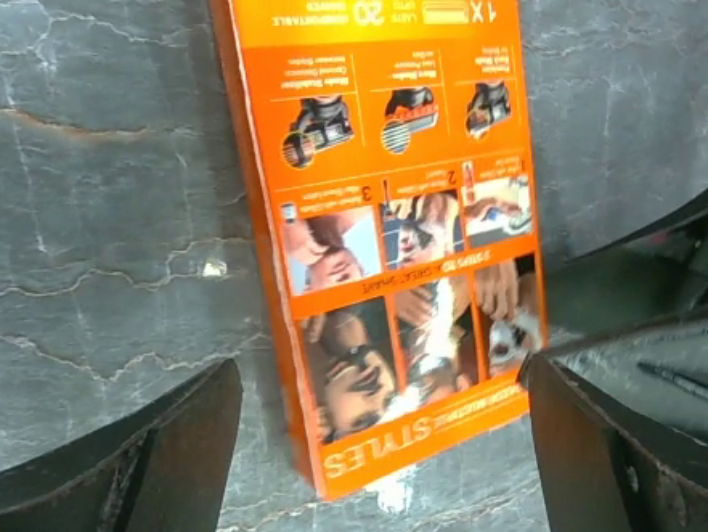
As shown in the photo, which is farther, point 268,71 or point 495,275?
point 495,275

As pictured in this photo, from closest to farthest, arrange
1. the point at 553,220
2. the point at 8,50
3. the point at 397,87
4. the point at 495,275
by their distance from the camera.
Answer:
the point at 8,50, the point at 397,87, the point at 495,275, the point at 553,220

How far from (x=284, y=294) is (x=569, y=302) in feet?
0.407

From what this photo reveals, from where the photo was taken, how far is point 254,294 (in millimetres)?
199

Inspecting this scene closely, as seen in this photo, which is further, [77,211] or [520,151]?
[520,151]

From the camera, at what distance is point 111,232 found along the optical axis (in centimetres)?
17.8

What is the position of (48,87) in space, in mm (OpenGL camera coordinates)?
(-78, 46, -168)

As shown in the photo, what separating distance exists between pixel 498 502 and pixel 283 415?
0.110 meters

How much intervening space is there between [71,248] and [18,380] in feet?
0.123

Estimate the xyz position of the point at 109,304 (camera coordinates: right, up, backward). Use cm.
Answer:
(-6.8, -1.1, -17.9)

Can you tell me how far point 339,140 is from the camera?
18.0 centimetres

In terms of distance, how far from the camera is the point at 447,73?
0.643 feet

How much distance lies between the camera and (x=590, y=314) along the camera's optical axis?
0.245 m

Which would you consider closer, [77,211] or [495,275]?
[77,211]

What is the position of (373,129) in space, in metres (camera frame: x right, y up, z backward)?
(0.006, 0.039, -0.185)

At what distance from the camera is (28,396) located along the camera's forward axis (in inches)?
6.71

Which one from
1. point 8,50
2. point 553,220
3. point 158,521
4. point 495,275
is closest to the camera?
point 158,521

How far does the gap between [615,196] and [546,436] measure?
0.589 feet

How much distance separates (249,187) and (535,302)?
0.356 feet

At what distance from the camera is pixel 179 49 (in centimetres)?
18.3

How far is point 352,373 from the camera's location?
18.9cm

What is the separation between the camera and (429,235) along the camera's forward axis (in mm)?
198

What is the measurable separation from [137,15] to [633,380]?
0.177m
